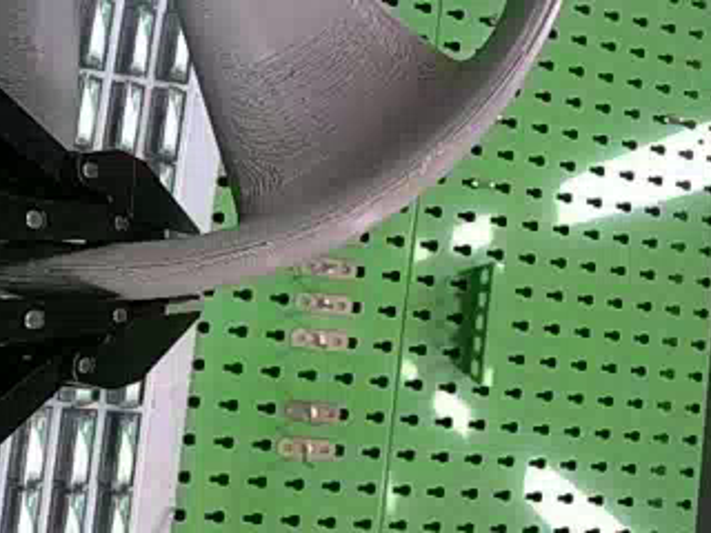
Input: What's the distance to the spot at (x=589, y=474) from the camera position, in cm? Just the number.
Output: 68.9
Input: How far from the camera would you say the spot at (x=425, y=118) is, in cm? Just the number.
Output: 13.4
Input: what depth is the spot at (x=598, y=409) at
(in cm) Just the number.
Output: 69.2
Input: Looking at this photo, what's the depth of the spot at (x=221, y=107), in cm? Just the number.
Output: 13.2
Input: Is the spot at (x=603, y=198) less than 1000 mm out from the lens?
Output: yes
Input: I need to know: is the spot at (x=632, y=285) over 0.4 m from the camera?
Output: yes
